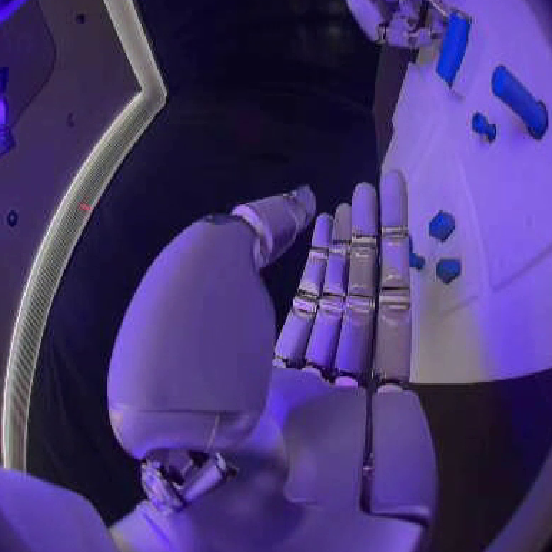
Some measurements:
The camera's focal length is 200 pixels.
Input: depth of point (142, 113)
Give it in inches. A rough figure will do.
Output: 37
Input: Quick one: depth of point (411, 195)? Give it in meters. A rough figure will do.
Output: 0.23
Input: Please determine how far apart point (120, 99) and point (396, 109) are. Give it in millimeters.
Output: 1591
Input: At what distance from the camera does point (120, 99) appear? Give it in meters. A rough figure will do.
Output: 0.85
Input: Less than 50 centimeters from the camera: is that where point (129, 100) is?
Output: no
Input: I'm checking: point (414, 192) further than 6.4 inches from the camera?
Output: yes
